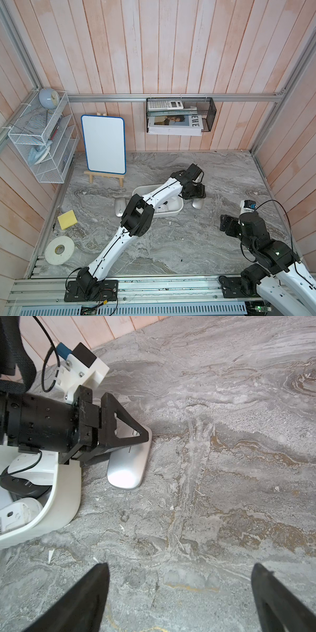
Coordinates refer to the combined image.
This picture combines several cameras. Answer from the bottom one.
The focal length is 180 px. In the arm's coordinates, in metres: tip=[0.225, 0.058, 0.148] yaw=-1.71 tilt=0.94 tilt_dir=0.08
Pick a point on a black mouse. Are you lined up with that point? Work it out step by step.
Black mouse: pixel (21, 485)
Going straight down, the gripper lands at: (211, 566)
Offset right in the image ≈ -0.318 m
Offset up in the image ≈ 0.113 m
Image right, in the arm's axes = (cos(yaw), sin(yaw)) = (cos(-1.71), sin(-1.71)) = (-0.139, -0.990)
Image up, in the arm's axes = (-sin(yaw), cos(yaw)) = (0.990, -0.139)
Move = offset right × image right + offset up × image up = -0.318 × (-0.139, -0.990) + 0.113 × (0.990, -0.139) = (0.156, 0.299) m
New position = tip + move = (0.225, 0.058) + (0.156, 0.299) = (0.381, 0.357) m
Distance to move = √(0.156² + 0.299²) = 0.337 m
Lined up (within 0.02 m)? 0.337 ≥ 0.02, so no
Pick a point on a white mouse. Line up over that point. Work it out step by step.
White mouse: pixel (13, 515)
Going straight down, the gripper lands at: (211, 566)
Offset right in the image ≈ -0.305 m
Offset up in the image ≈ 0.063 m
Image right, in the arm's axes = (cos(yaw), sin(yaw)) = (cos(-1.71), sin(-1.71)) = (-0.139, -0.990)
Image up, in the arm's axes = (-sin(yaw), cos(yaw)) = (0.990, -0.139)
Move = offset right × image right + offset up × image up = -0.305 × (-0.139, -0.990) + 0.063 × (0.990, -0.139) = (0.105, 0.293) m
New position = tip + move = (0.225, 0.058) + (0.105, 0.293) = (0.330, 0.351) m
Distance to move = √(0.105² + 0.293²) = 0.311 m
Lined up to begin with (within 0.02 m)? 0.311 ≥ 0.02, so no
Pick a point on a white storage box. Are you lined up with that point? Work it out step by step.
White storage box: pixel (65, 491)
Going straight down, the gripper lands at: (211, 566)
Offset right in the image ≈ -0.211 m
Offset up in the image ≈ 0.095 m
Image right, in the arm's axes = (cos(yaw), sin(yaw)) = (cos(-1.71), sin(-1.71)) = (-0.139, -0.990)
Image up, in the arm's axes = (-sin(yaw), cos(yaw)) = (0.990, -0.139)
Move = offset right × image right + offset up × image up = -0.211 × (-0.139, -0.990) + 0.095 × (0.990, -0.139) = (0.123, 0.196) m
New position = tip + move = (0.225, 0.058) + (0.123, 0.196) = (0.348, 0.254) m
Distance to move = √(0.123² + 0.196²) = 0.231 m
Lined up (within 0.02 m)? 0.231 ≥ 0.02, so no
